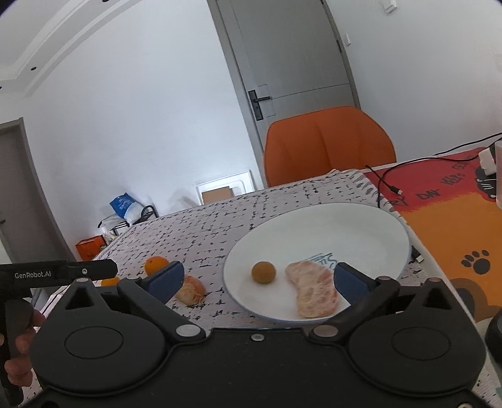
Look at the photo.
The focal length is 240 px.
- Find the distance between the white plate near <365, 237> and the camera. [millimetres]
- 264 mm
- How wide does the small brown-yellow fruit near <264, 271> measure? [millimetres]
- 27 mm
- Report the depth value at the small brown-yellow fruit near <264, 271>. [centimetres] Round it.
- 25 cm
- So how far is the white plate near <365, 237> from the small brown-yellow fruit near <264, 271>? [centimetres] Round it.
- 13 cm
